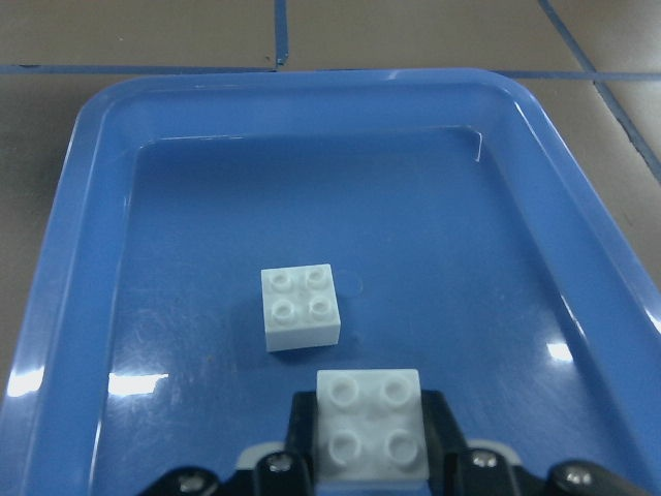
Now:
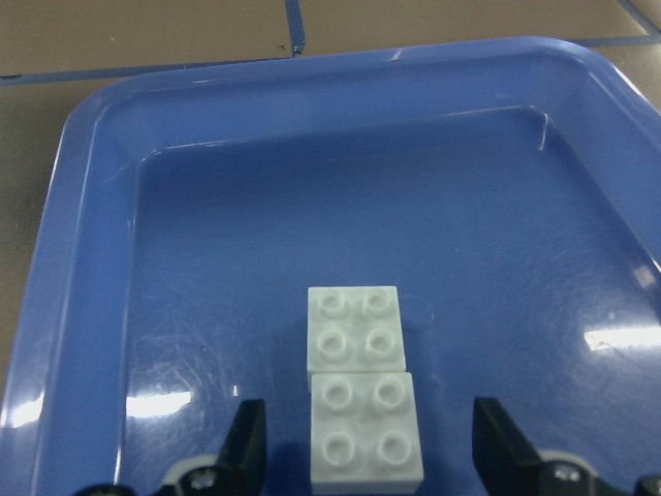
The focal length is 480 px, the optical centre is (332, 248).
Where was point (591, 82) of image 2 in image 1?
[515, 110]
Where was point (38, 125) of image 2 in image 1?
[53, 111]
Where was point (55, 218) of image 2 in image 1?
[68, 189]
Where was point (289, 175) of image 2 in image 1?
[262, 169]
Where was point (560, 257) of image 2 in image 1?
[471, 250]
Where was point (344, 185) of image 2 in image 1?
[306, 180]
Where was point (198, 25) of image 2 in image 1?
[197, 33]
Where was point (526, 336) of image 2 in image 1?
[432, 307]
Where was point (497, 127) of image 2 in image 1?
[439, 142]
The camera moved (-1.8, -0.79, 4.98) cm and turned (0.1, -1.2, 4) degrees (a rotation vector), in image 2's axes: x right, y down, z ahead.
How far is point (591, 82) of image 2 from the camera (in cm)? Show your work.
In image 1: (515, 110)
Lens distortion: small
With the camera's turn undone = (515, 110) rotated by (-0.1, 1.2, -4) degrees = (516, 97)
Parallax in x = 516 - 591 = -75 px
Pixels from centre = 516 - 332 = 184 px
Depth = (focal length * move right - pixels from centre * move ahead) / parallax = (480 * (-1.8) - 184 * 4.98) / (-75) = (-864 - 916.32) / (-75) = -1780.32 / (-75) = 23.7 cm
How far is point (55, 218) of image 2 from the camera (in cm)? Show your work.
In image 1: (68, 189)
Lens distortion: small
With the camera's turn undone = (68, 189) rotated by (-0.1, 1.2, -4) degrees = (78, 209)
Parallax in x = 78 - 55 = 23 px
Pixels from centre = 78 - 332 = -254 px
Depth = (focal length * move right - pixels from centre * move ahead) / parallax = (480 * (-1.8) - (-254) * 4.98) / 23 = (-864 - (-1264.92)) / 23 = 400.92 / 23 = 17.4 cm
